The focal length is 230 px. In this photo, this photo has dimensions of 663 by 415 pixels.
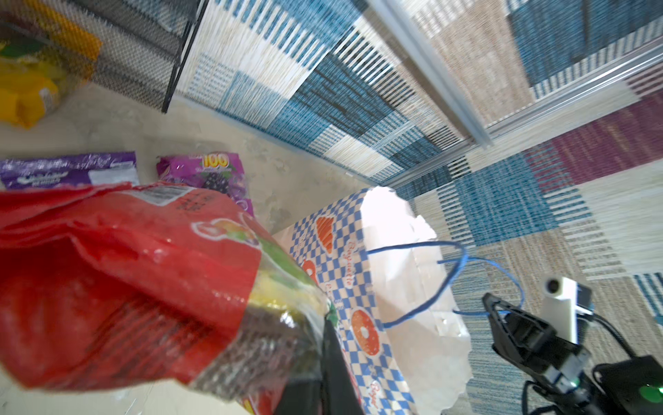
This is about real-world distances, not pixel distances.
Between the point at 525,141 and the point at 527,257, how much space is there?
1.012ft

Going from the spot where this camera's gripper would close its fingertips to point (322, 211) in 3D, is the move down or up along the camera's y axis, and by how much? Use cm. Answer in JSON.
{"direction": "up", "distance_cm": 3.5}

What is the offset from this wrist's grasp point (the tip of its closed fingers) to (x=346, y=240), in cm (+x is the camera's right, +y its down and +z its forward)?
(3.7, -0.2, 20.7)

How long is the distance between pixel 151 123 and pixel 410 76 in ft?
1.82

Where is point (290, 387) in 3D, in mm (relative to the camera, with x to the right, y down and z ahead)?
(-8, 47, 63)

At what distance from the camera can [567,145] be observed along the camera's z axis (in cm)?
59.8

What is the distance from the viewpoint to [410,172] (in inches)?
35.70

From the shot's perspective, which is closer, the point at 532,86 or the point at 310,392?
the point at 310,392

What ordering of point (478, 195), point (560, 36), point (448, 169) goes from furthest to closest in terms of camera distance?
1. point (448, 169)
2. point (478, 195)
3. point (560, 36)

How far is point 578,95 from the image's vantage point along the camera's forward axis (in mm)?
591

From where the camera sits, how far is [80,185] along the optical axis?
0.31 meters

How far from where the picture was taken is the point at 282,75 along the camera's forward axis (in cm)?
50.9

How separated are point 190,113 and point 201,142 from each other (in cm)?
6.7

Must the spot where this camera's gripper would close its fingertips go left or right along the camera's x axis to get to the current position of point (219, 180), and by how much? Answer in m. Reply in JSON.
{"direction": "left", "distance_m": 0.174}

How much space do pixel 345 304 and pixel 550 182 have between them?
2.240 ft

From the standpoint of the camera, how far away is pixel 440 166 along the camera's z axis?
2.756ft

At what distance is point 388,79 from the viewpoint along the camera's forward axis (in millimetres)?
546

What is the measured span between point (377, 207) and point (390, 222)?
0.140 ft

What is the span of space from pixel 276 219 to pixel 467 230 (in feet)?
2.00

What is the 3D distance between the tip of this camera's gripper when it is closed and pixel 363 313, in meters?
0.19

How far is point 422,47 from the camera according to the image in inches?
16.58

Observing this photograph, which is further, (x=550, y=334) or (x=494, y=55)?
(x=494, y=55)

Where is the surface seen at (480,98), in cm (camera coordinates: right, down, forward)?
(43.2, -25.3, 61.4)

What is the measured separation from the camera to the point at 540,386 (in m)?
0.32

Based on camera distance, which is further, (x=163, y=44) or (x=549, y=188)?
(x=549, y=188)

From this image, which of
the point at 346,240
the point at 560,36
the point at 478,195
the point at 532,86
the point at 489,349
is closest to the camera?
the point at 346,240

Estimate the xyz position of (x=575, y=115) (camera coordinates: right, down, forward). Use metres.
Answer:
(0.667, -0.205, 0.598)
